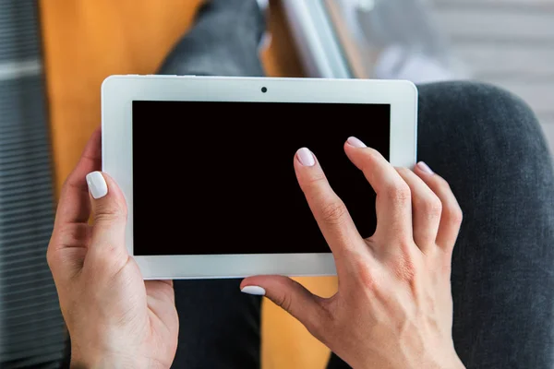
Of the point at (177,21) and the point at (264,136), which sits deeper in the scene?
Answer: point at (177,21)
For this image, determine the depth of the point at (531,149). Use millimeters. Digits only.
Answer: 463
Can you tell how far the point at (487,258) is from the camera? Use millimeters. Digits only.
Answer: 457
